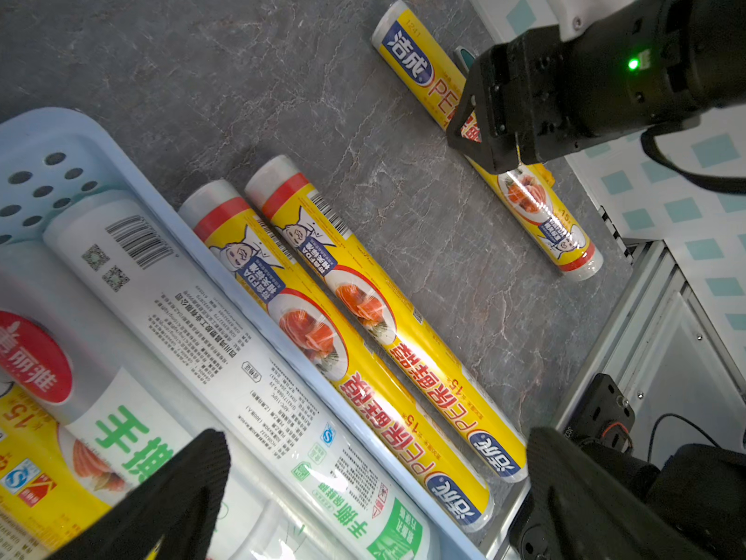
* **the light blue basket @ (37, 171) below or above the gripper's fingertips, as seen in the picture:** Above.
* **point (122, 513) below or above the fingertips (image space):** Below.
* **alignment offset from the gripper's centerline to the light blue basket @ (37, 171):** 145 millimeters left, then 63 millimeters up.
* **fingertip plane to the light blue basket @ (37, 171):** 78 millimeters.
